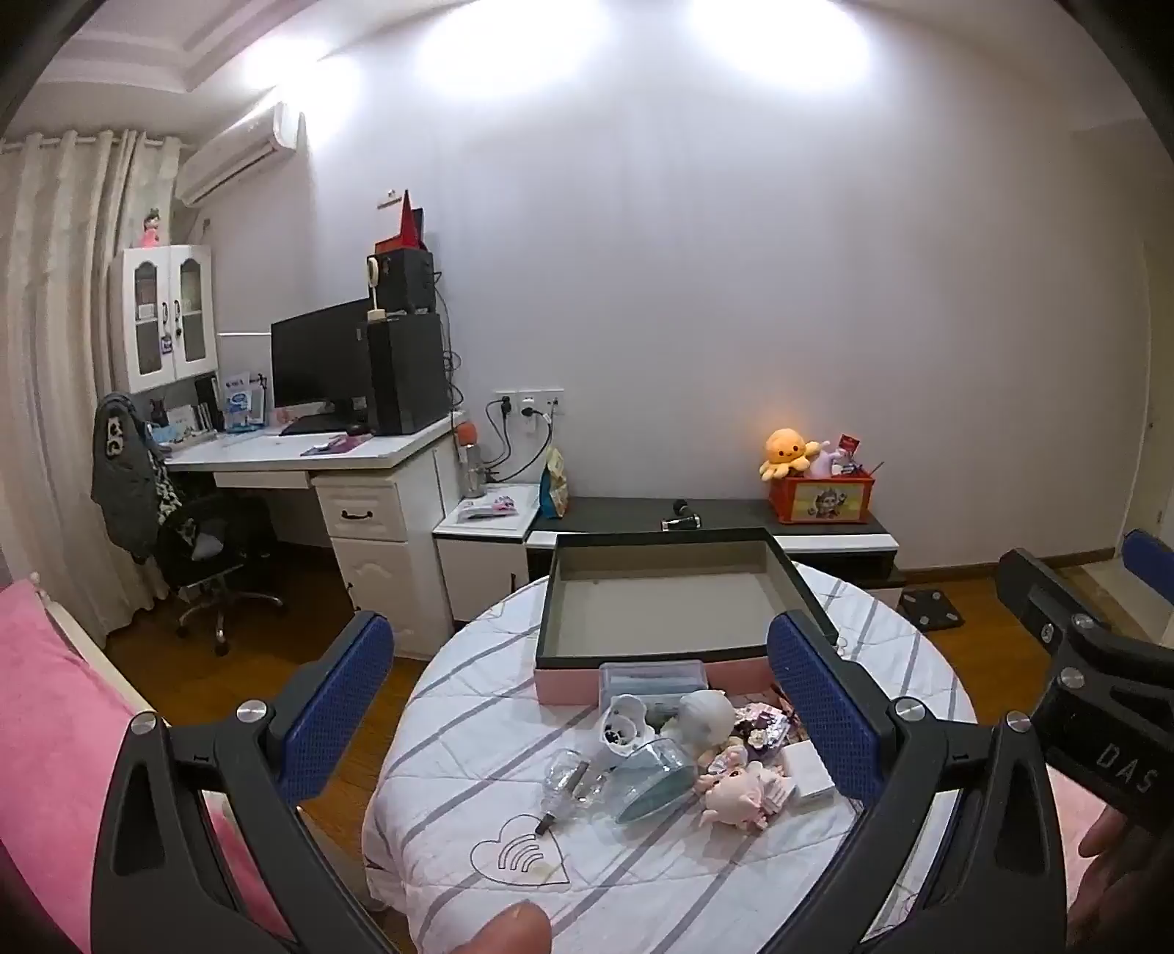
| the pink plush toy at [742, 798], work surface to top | 5.1 cm |
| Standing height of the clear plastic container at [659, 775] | 4.5 cm |
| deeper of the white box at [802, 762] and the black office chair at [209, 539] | the black office chair |
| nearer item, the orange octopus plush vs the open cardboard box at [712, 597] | the open cardboard box |
